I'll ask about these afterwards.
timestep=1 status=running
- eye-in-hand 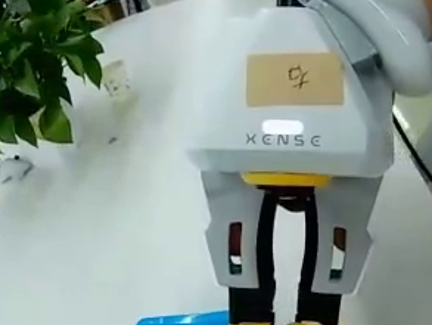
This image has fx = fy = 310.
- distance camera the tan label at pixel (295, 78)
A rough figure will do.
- approximately 79 mm
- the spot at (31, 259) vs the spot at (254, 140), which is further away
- the spot at (31, 259)
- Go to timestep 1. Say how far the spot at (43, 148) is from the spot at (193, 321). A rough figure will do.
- approximately 594 mm
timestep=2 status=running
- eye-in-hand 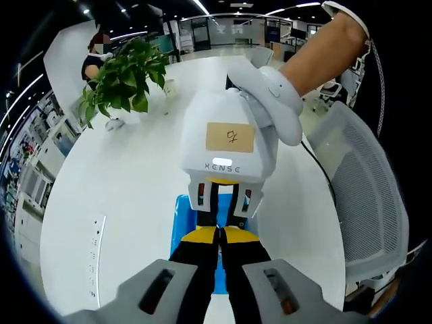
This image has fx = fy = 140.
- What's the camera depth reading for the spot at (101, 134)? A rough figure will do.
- approximately 522 mm
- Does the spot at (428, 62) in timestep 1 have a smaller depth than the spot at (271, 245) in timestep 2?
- yes
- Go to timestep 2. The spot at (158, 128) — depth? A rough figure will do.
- approximately 467 mm
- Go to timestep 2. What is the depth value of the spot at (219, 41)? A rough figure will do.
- approximately 4405 mm
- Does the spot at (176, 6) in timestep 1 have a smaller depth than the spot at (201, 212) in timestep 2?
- no
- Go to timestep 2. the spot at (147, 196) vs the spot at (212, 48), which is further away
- the spot at (212, 48)
